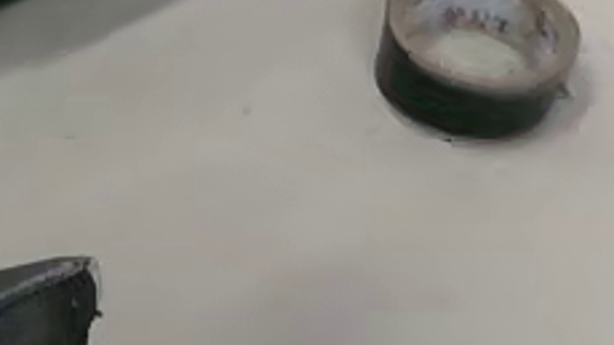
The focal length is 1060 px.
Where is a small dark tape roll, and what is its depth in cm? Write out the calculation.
Position in the image: (447, 1)
Opposite edges: (383, 35), (569, 72)
Apparent size = √((569 - 383)² + (72 - 35)²) = 190 px
True size ≈ 4.6 cm
Distance = focal length × true size / apparent size = 1060 × 4.6 / 190 = 25.7 cm
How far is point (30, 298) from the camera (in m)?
0.082
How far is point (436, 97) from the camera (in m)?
0.247
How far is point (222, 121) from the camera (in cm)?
23.8
